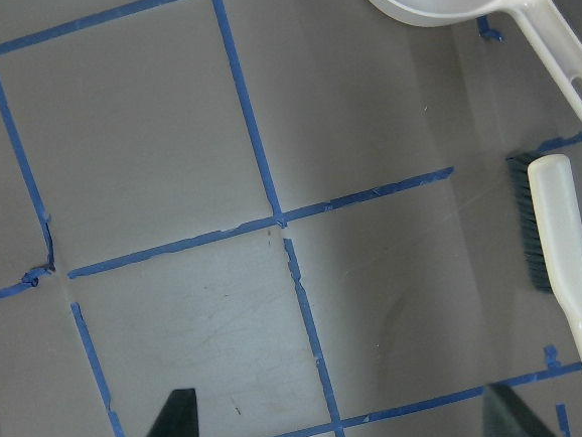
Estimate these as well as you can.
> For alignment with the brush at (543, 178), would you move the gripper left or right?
Right
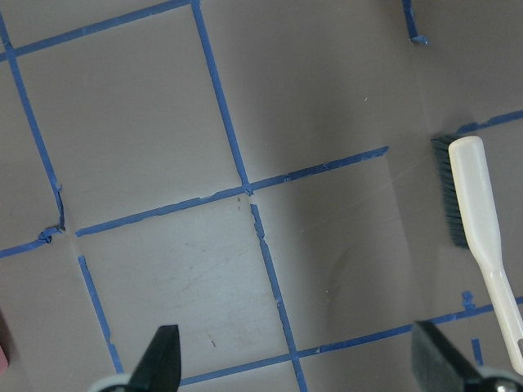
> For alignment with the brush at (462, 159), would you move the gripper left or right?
Right
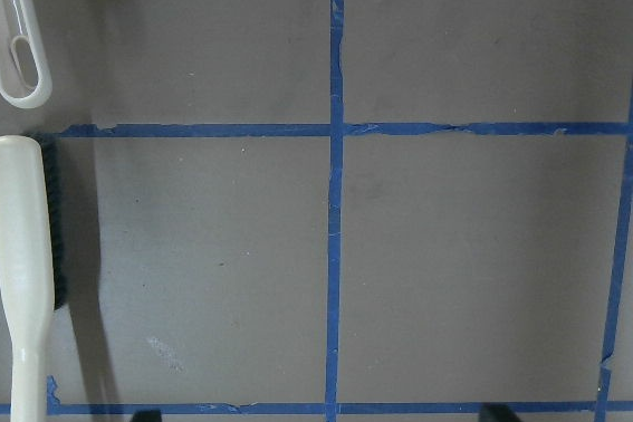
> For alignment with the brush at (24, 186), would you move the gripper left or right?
Left
